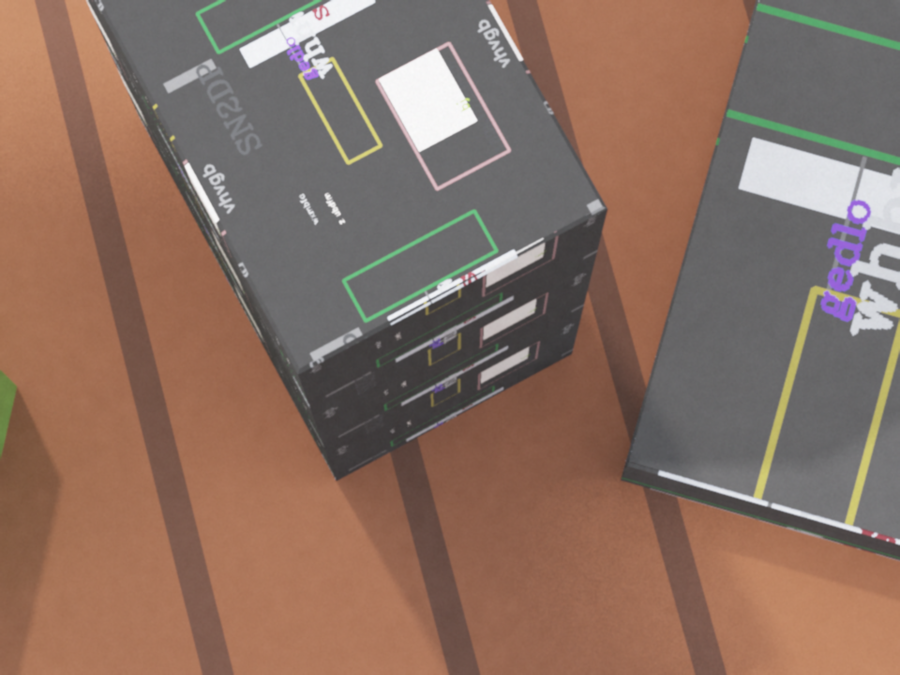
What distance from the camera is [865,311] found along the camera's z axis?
65.3 centimetres

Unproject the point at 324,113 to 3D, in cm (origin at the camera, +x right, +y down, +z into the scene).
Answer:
(-2.4, -4.2, 52.1)

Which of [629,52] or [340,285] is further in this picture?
[629,52]

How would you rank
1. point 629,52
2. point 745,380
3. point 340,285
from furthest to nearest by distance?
point 629,52 > point 745,380 > point 340,285

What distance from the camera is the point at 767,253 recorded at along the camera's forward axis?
25.81 inches

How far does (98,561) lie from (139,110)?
11.2cm

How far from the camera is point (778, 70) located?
0.66m

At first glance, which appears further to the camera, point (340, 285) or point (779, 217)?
point (779, 217)

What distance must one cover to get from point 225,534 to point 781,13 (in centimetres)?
18.6

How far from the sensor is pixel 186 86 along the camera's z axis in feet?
1.71

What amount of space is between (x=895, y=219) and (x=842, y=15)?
5.2 centimetres

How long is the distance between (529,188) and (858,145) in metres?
0.17

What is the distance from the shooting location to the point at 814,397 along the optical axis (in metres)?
0.65

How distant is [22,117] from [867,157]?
0.21 m

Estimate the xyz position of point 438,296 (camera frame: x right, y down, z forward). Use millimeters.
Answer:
(-2, -8, 515)

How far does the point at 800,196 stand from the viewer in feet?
2.16

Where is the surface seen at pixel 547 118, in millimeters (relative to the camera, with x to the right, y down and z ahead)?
(19, -42, 521)

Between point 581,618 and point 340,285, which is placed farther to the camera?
point 581,618

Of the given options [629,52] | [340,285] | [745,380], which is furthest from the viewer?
[629,52]

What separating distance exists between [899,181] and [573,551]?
0.393ft

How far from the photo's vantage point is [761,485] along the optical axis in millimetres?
646

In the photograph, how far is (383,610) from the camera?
0.67 metres

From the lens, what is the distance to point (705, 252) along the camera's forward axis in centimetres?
65.6
